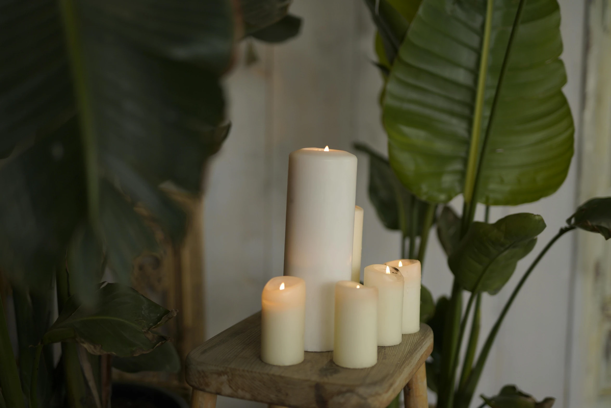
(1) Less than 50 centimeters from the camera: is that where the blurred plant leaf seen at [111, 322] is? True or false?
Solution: False.
